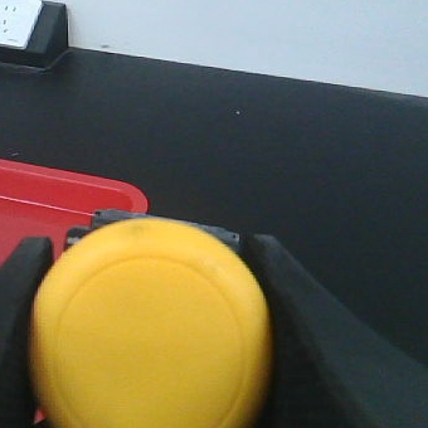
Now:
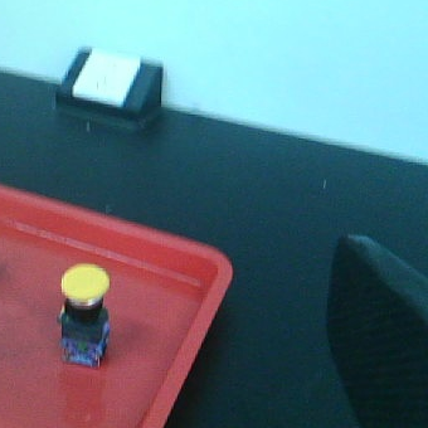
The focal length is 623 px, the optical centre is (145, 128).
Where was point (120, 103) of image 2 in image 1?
[23, 46]
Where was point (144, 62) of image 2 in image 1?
[46, 4]
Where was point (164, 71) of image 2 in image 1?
[68, 11]
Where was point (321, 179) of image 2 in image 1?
[234, 107]
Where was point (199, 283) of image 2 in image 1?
hidden
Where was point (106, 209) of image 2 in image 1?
[12, 155]
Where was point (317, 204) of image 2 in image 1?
[232, 131]
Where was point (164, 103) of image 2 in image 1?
[70, 44]
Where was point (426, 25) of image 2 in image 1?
out of view
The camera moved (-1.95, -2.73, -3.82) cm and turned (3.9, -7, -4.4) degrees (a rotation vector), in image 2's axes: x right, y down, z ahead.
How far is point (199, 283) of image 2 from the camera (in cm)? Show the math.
Match in image 1: hidden, so can't triangulate
Depth by eye ~ 61.2 cm
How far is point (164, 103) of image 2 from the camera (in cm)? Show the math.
Match in image 1: (70, 44)
Lens distortion: small
Without the rotation = (70, 44) rotated by (-3.9, 7, 4.4) degrees = (152, 85)
Parallax in y = 85 - 103 = -18 px
Pixels from centre = 85 - 128 = -43 px
Depth = (focal length * move down - pixels from centre * move ahead) / parallax = (623 * (-2.73) - (-43) * (-3.82)) / (-18) = (-1700.79 - 164.26) / (-18) = -1865.05 / (-18) = 103.6 cm
